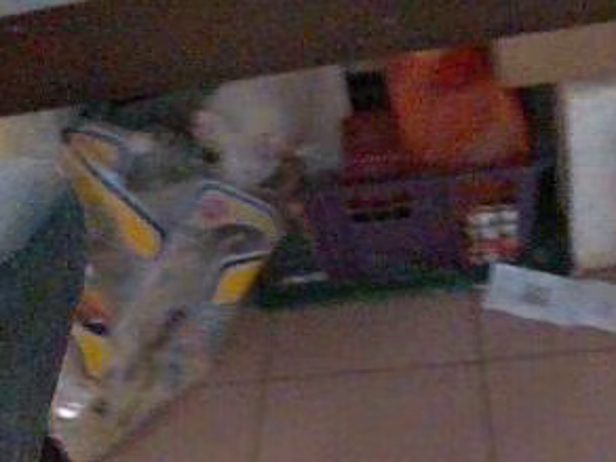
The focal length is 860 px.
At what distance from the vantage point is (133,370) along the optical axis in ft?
3.483

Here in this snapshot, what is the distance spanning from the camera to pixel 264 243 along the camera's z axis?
1055mm

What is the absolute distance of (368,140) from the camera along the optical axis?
1.099m

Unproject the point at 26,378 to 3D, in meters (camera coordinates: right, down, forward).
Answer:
(-0.026, 0.014, 0.081)

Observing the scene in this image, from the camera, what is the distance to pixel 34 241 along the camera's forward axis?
0.267 feet

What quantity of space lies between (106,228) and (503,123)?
1.621ft

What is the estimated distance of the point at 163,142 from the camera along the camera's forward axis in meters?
1.049

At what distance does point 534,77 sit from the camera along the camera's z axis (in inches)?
38.72

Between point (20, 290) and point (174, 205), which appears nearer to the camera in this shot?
point (20, 290)

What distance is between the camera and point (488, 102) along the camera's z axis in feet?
3.388

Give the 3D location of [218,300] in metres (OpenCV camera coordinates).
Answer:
(-0.108, 0.082, 1.040)

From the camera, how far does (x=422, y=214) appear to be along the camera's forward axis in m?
1.125

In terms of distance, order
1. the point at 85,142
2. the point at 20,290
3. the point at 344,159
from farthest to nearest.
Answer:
1. the point at 344,159
2. the point at 85,142
3. the point at 20,290

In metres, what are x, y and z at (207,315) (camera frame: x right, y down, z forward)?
(-0.122, 0.101, 1.057)

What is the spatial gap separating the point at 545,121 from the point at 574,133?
0.250ft

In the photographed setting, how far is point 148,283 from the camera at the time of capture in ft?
3.220

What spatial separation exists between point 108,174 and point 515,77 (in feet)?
1.579

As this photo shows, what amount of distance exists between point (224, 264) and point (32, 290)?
3.050 ft

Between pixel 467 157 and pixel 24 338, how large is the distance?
1.036 meters

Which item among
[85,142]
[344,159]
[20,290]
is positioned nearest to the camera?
[20,290]

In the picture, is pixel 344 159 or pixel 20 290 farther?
pixel 344 159

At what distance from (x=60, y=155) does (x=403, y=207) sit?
434 mm
